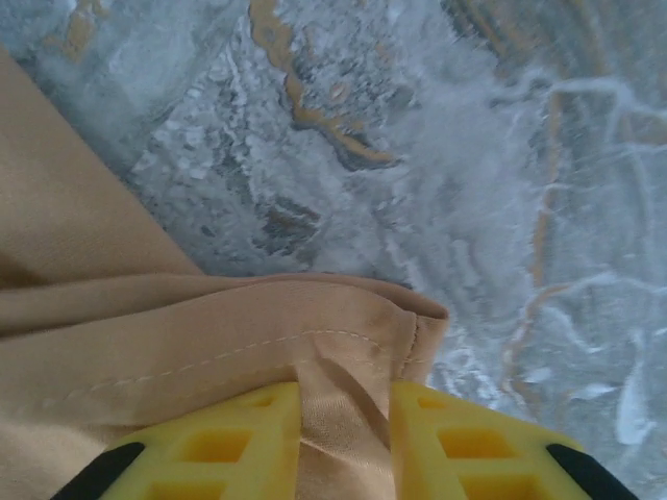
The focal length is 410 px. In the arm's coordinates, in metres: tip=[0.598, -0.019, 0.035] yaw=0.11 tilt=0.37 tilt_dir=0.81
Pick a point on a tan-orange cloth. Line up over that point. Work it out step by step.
Tan-orange cloth: pixel (121, 339)
Spot straight below the gripper: (342, 400)
Offset right in the picture ≈ -0.044 m
Offset up in the picture ≈ 0.022 m
Picture right, in the arm's axes = (cos(yaw), sin(yaw)) = (cos(0.11), sin(0.11)) = (0.994, 0.110)
Picture up, in the arm's axes = (-sin(yaw), cos(yaw)) = (-0.110, 0.994)
Move = offset right × picture right + offset up × picture up = -0.044 × (0.994, 0.110) + 0.022 × (-0.110, 0.994) = (-0.046, 0.017) m
New position = tip + move = (0.598, -0.019) + (-0.046, 0.017) = (0.552, -0.002) m
Distance to move = √((-0.046)² + 0.017²) = 0.049 m
Lined up already (within 0.02 m)? 0.049 ≥ 0.02, so no
